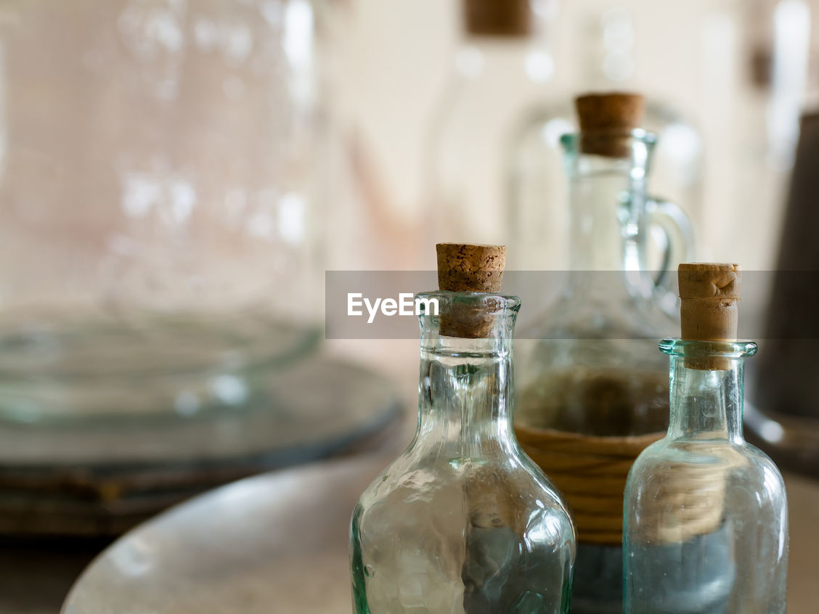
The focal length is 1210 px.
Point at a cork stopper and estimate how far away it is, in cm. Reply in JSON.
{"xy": [709, 305], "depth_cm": 37.8}
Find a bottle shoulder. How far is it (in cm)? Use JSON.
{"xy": [463, 483], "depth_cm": 37.8}
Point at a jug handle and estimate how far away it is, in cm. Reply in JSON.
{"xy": [672, 250], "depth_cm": 48.5}
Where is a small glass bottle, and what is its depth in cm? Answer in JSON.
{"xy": [463, 472], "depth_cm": 38.0}
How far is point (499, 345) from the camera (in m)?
0.39
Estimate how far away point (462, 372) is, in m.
0.39
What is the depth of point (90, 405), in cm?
66.4
